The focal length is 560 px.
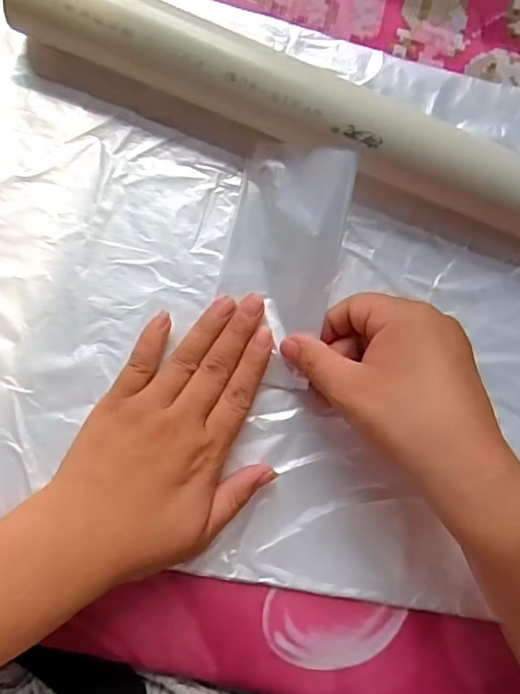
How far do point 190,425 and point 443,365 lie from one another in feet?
0.405

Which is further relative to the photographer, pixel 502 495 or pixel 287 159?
pixel 287 159

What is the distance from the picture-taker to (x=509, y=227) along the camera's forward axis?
1.019 feet

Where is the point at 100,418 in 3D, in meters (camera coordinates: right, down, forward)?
(-0.079, 0.035, 0.276)

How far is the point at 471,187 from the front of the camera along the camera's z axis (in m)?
0.300

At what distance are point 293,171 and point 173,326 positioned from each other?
10.3 cm

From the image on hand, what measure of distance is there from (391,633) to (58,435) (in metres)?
0.213

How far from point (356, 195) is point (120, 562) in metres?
0.224

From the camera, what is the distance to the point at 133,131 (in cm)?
30.1

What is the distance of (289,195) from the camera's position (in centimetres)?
29.2

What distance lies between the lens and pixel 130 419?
10.72 inches

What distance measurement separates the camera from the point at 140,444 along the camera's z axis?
0.265 meters

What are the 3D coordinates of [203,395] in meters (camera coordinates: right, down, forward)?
(-0.029, 0.025, 0.284)

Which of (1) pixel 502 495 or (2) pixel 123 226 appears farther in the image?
(2) pixel 123 226

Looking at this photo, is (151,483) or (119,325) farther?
(119,325)

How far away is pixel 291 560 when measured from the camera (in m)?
0.313

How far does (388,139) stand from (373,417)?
0.464 feet

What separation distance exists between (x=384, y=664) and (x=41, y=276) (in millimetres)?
284

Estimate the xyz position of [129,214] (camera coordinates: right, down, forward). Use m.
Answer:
(-0.070, -0.071, 0.300)

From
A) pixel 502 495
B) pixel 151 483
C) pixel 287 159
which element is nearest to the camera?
pixel 502 495

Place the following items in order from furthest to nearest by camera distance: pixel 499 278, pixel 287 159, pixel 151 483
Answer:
pixel 499 278
pixel 287 159
pixel 151 483

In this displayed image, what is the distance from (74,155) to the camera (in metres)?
0.297

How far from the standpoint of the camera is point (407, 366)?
0.250 m
